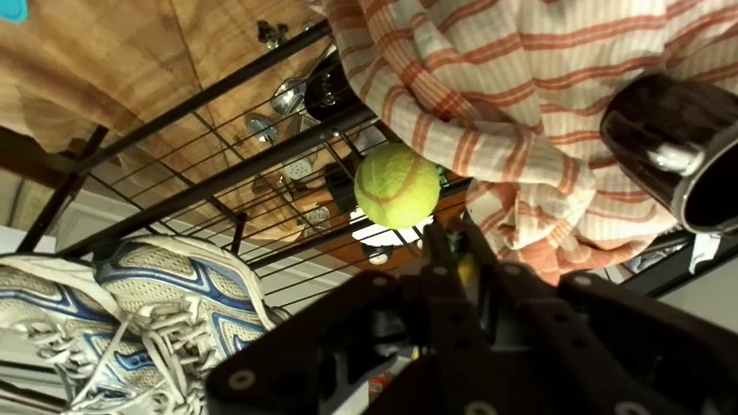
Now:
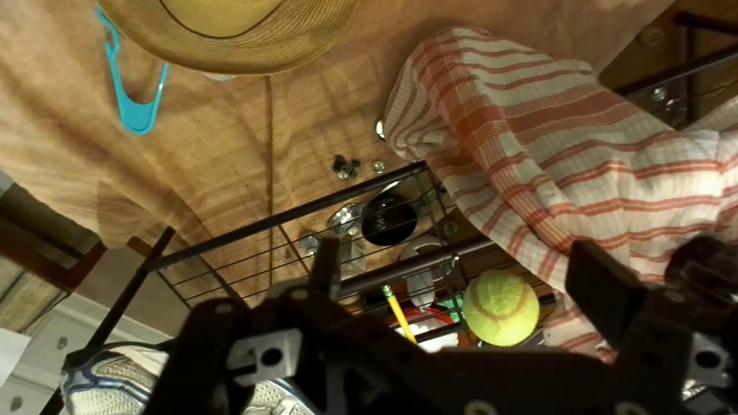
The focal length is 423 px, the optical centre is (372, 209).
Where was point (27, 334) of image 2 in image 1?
[51, 234]
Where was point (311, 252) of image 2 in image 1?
[261, 137]
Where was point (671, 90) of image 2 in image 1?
out of view
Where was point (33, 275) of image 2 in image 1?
[33, 182]
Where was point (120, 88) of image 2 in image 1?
out of view
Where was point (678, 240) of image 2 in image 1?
[613, 84]
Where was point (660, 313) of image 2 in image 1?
on the gripper
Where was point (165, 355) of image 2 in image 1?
[60, 261]
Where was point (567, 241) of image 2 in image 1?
[448, 101]
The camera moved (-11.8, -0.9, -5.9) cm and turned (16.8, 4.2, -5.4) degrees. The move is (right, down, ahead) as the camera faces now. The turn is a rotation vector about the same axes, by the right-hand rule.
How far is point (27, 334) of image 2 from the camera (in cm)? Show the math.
In image 1: (51, 234)
Lens distortion: small
With the camera's turn undone = (51, 234) rotated by (-16.8, -4.2, 5.4) degrees = (-28, 333)
Disparity in x = -28 − 27 = -55 px
Pixels from centre = -28 − 372 = -400 px
Depth = (focal length × move right − pixels from centre × move ahead) / disparity = (423 × (-11.8) − (-400) × (-5.9)) / (-55) = (-4991.4 − 2360) / (-55) = -7351.4 / (-55) = 133.7 cm
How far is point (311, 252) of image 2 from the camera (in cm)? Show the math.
In image 1: (261, 137)
Lens distortion: small
With the camera's turn undone = (261, 137) rotated by (-16.8, -4.2, 5.4) degrees = (230, 250)
Disparity in x = 230 − 311 = -81 px
Pixels from centre = 230 − 372 = -142 px
Depth = (focal length × move right − pixels from centre × move ahead) / disparity = (423 × (-11.8) − (-142) × (-5.9)) / (-81) = (-4991.4 − 837.8) / (-81) = -5829.2 / (-81) = 72.0 cm
